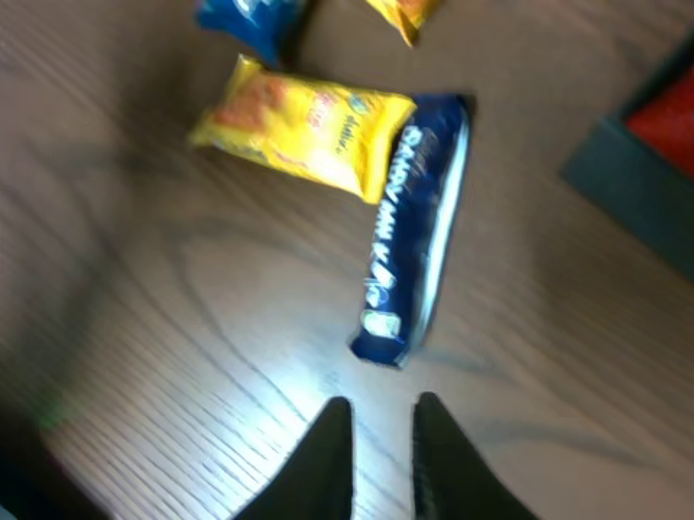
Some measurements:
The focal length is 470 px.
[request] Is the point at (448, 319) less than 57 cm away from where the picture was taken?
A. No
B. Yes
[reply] B
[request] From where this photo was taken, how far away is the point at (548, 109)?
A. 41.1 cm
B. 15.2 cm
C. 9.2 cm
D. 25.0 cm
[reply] D
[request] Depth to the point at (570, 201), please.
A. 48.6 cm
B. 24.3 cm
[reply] B
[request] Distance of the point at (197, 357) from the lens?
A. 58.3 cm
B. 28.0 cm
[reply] B
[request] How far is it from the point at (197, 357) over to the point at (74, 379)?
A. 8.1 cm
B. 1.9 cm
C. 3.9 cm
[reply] A
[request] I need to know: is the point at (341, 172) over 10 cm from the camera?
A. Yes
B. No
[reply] A
